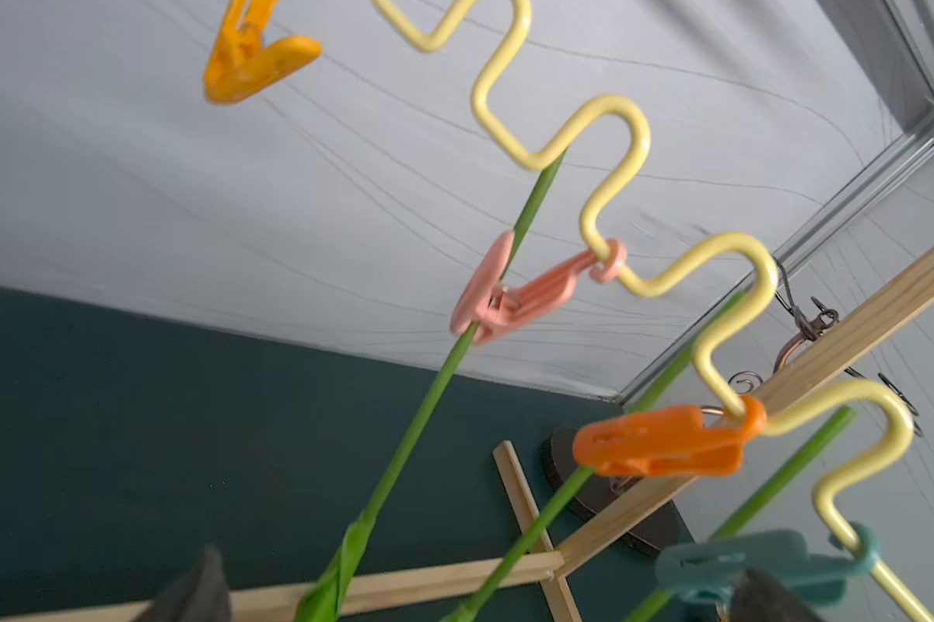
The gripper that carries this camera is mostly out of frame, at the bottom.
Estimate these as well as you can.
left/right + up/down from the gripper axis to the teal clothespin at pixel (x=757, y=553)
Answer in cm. The alignment correction needed for the teal clothespin at pixel (x=757, y=553) in the gripper frame is 8 centimetres to the right and 4 centimetres down.
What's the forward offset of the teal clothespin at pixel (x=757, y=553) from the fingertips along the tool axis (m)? 0.04 metres or so.
